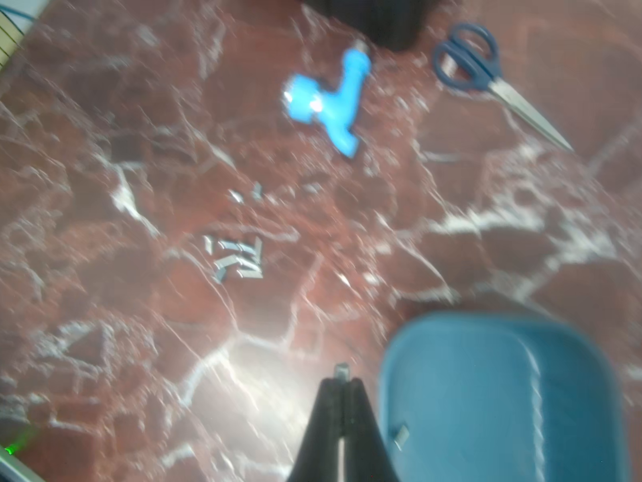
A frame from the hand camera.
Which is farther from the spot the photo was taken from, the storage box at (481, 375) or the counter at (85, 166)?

the counter

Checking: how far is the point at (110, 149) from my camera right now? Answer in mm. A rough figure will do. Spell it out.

three hundred fifteen millimetres

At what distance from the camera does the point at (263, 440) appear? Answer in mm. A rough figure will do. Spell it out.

two hundred sixty-one millimetres

